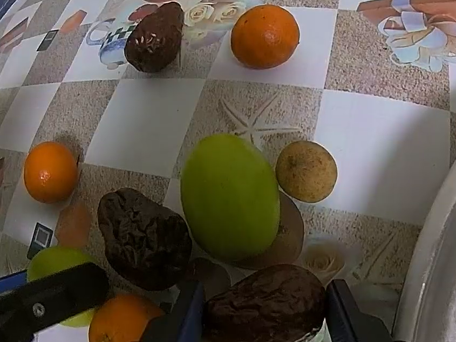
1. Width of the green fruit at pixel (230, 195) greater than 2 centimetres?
yes
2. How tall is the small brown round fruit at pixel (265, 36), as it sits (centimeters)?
It's 2.8 centimetres tall.
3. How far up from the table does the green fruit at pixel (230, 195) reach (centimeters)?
It stands 3.6 centimetres high.
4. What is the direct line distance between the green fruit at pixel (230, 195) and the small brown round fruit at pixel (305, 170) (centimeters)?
~3.2 centimetres
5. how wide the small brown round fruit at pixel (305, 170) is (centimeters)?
2.5 centimetres or so.
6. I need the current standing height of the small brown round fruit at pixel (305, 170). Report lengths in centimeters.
It stands 2.1 centimetres high.
